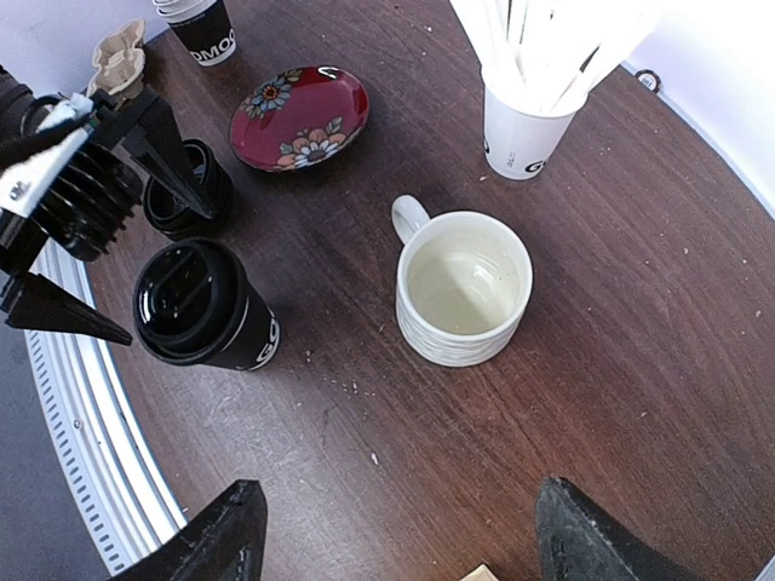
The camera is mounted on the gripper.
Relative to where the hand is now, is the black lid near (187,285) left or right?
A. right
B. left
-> B
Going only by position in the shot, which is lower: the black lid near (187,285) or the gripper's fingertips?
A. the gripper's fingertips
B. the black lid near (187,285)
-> A
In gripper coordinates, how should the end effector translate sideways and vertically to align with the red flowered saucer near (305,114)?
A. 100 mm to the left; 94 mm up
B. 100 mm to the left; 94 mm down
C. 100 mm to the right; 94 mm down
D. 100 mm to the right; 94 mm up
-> A
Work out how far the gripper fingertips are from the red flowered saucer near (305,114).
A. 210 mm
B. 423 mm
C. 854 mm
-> B
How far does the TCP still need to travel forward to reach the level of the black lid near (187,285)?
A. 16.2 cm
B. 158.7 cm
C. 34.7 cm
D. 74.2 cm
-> A
